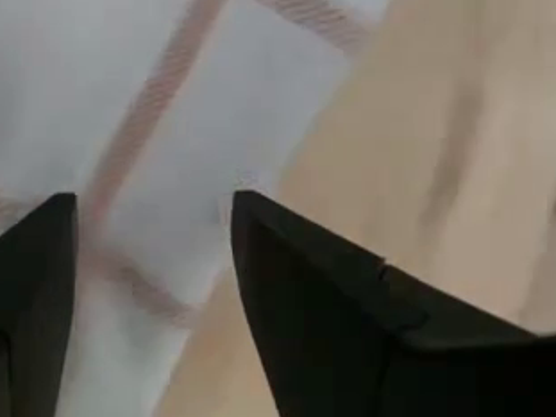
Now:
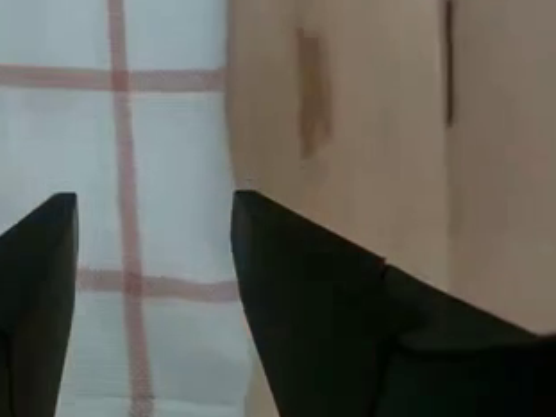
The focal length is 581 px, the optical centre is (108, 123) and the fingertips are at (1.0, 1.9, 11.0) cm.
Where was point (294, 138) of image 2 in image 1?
[415, 219]
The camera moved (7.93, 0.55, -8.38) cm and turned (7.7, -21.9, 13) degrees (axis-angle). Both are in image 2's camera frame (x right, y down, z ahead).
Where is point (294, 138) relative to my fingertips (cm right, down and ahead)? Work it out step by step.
Match in image 1: (415, 219)
Lens distortion: small
Corrected for the turn = (415, 219) rotated by (-7.7, 21.9, -13) degrees = (845, 220)
Parallax in x = 845 - 294 = 551 px
Pixels from centre = 845 - 108 = 737 px
Depth = (focal length * move right - pixels from centre * move ahead) / parallax = (581 * 7.93 - 737 * (-8.38)) / 551 = (4607.33 - (-6176.06)) / 551 = 10783.39 / 551 = 19.6 cm
Right of the camera = (x - centre x) * depth / focal length = (294 - 108) * 19.6 / 581 = 6.3 cm
Down from the camera = (y - centre y) * depth / focal length = (138 - 123) * 19.6 / 581 = 0.5 cm
Offset = (right, down, depth) - fingertips = (6.3, 0.5, 19.6) - (1.0, 1.9, 11.0) = (5.3, -1.4, 8.6) cm
Between the fingers? no
